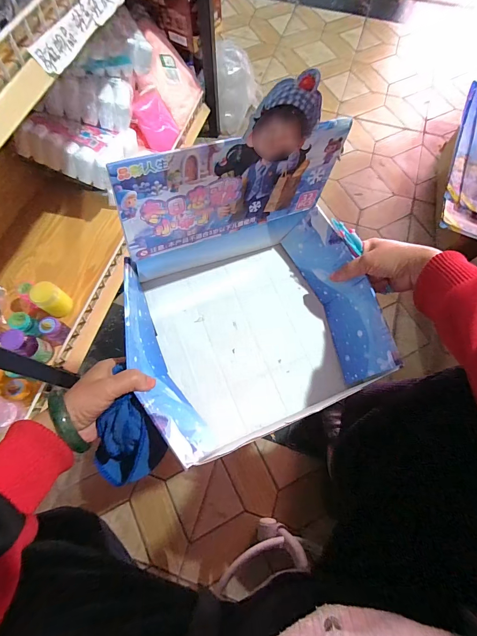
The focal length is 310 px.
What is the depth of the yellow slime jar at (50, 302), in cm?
64.7
